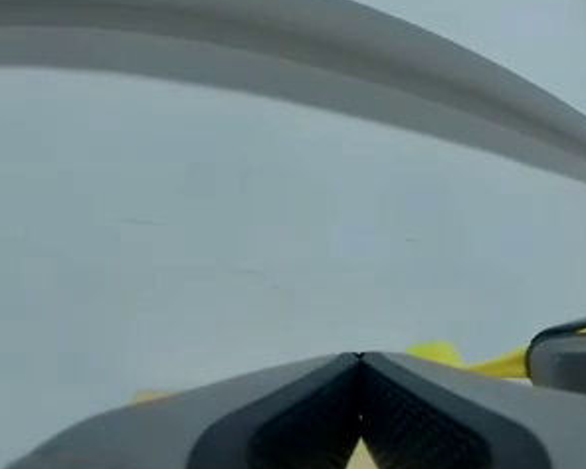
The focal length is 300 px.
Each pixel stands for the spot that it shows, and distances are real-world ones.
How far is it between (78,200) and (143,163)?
13.8 cm

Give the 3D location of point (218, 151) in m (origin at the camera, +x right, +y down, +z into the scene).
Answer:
(-0.141, -0.152, 0.545)

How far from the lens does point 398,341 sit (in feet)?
2.140

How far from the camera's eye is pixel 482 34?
1.599 ft

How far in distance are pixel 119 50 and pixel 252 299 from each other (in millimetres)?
544

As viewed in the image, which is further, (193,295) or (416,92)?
(416,92)

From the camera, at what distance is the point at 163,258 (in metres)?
0.537

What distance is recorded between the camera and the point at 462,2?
47.4 cm

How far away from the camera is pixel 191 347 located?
21.88 inches

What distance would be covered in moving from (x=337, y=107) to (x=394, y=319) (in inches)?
19.16

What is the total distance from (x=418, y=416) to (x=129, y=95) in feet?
2.054

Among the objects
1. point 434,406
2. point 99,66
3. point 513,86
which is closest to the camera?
point 434,406

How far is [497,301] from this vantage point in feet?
2.365

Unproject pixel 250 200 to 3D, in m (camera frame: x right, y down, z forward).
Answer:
(-0.080, -0.062, 0.564)

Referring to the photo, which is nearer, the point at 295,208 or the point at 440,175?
the point at 295,208

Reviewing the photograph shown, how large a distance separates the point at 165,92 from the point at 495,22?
2.460ft

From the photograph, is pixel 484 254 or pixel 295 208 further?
pixel 484 254

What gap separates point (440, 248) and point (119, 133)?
722mm

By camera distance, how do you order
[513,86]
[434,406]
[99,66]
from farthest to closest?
1. [513,86]
2. [99,66]
3. [434,406]

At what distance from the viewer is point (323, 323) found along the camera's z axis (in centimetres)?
60.9

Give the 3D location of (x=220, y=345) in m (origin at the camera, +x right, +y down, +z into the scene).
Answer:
(-0.140, 0.211, 0.567)

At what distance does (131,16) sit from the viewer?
1.590 feet

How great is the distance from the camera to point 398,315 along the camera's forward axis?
648 mm
